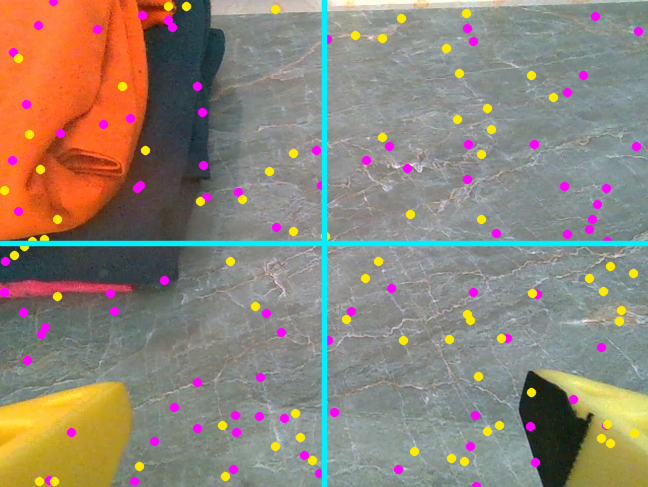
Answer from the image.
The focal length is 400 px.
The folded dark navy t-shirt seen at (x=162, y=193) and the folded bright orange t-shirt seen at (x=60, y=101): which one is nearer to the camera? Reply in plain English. The folded bright orange t-shirt, by the look of it.
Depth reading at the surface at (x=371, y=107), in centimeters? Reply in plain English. About 27.7 centimeters from the camera.
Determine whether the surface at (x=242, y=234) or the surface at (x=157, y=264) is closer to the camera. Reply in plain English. The closer one is the surface at (x=157, y=264).
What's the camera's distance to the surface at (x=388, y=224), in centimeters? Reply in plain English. I'd say 21.2 centimeters.
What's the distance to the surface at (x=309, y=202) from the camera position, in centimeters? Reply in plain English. Estimated at 22.6 centimeters.
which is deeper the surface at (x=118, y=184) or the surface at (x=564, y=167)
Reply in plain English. The surface at (x=564, y=167) is the more distant one.
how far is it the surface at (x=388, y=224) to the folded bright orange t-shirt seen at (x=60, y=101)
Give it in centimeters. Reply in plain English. 15.5 centimeters
